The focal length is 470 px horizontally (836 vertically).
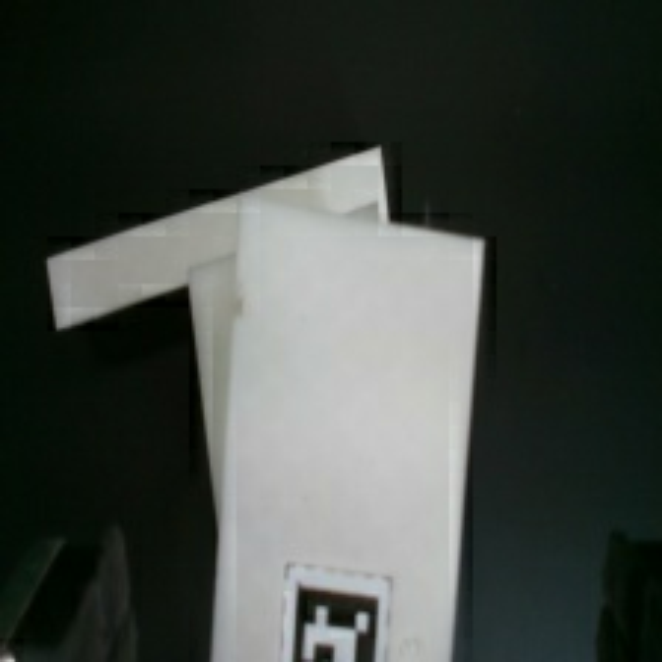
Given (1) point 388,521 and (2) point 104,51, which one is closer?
(1) point 388,521

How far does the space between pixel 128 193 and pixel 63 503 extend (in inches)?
4.14

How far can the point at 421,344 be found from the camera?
10.8cm

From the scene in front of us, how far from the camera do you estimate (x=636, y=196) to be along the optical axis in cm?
28.9

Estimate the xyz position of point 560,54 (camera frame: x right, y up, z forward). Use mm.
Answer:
(134, 92, 281)

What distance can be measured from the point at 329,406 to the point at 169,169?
0.19 meters

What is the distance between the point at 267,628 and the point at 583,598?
261mm

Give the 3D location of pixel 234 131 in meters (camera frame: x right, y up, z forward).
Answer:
(-0.057, 0.062, 0.266)

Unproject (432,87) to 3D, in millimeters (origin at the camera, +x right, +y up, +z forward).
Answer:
(57, 79, 275)

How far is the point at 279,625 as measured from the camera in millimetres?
110

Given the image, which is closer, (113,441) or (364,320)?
(364,320)

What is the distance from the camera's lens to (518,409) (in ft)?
0.94

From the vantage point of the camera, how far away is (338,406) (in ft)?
0.35

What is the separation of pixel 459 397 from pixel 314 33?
19.3 centimetres

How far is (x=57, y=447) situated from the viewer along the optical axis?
26.3cm

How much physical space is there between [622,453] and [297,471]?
26.8 cm

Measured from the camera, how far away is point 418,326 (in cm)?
10.8

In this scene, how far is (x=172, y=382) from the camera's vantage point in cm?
26.7

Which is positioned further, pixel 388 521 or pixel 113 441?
pixel 113 441

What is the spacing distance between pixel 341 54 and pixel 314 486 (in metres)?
0.19

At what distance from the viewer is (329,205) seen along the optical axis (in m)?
0.24
